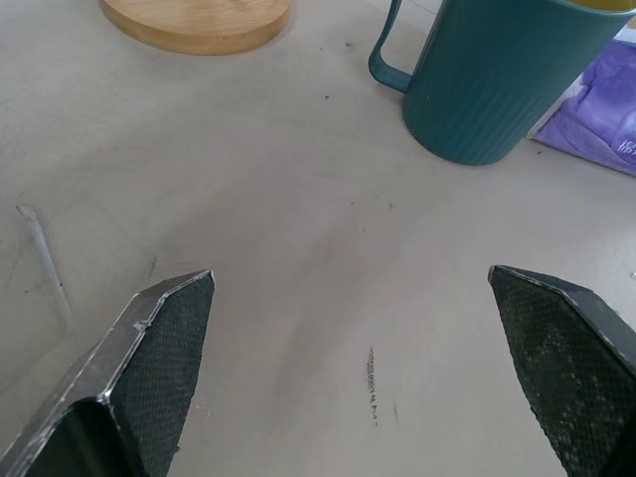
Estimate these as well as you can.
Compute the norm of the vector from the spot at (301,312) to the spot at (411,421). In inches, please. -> 2.3 in
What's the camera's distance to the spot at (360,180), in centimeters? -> 20.5 cm
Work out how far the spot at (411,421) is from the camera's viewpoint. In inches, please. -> 5.6 in
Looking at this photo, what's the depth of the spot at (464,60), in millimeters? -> 185 mm
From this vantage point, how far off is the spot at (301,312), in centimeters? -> 15.9 cm
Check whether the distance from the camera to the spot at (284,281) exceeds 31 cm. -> no
